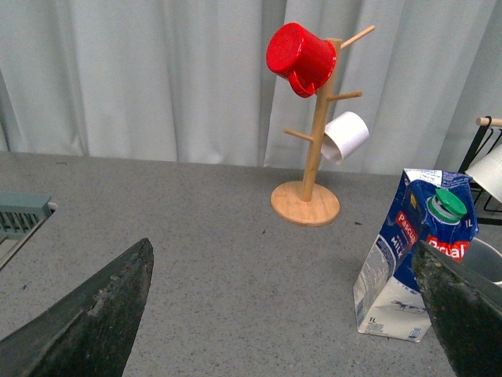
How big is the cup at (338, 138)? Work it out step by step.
Actual size ≈ 9.2 cm
Endpoints: (323, 154), (360, 118)
Size in pixels = √((360 − 323)² + (154 − 118)²) = 52 px
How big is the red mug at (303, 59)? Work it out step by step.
Actual size ≈ 9.2 cm
Endpoints: (275, 33), (326, 80)
Size in pixels = √((326 − 275)² + (80 − 33)²) = 69 px
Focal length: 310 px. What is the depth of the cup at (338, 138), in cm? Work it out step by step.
Distance from the camera = focal length × actual size / size in pixels = 310 × 9.2 / 52 = 54.8 cm
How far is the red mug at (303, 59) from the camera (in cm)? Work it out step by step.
Distance from the camera = focal length × actual size / size in pixels = 310 × 9.2 / 69 = 41.3 cm
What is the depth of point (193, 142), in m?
0.70
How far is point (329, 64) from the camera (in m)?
0.42
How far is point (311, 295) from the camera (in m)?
0.43
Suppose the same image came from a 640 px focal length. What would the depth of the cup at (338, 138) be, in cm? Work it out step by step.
Distance from the camera = focal length × actual size / size in pixels = 640 × 9.2 / 52 = 113.2 cm
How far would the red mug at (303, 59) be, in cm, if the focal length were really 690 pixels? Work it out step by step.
Distance from the camera = focal length × actual size / size in pixels = 690 × 9.2 / 69 = 92.0 cm
